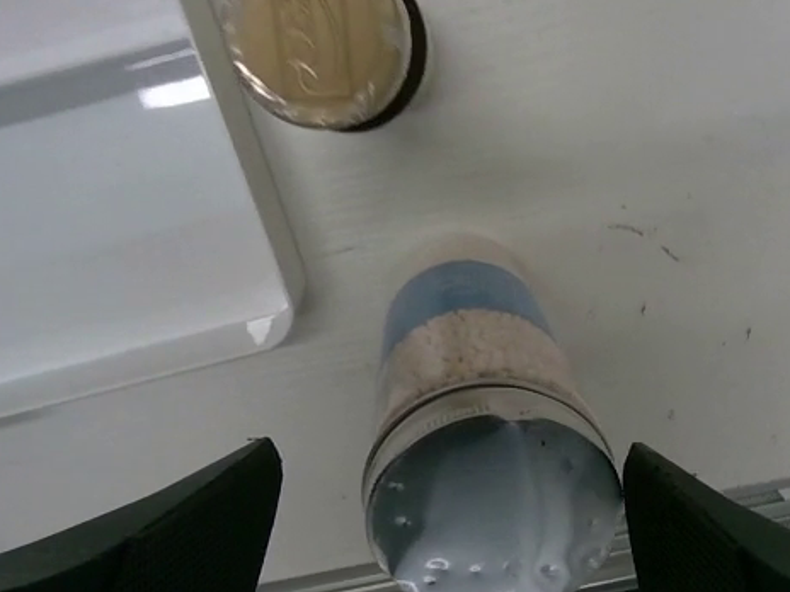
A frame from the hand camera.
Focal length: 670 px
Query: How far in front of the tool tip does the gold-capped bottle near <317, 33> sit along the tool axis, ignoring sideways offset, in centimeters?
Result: 2.3 centimeters along the approach axis.
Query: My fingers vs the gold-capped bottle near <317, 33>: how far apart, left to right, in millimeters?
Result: Should be 18 millimeters to the left.
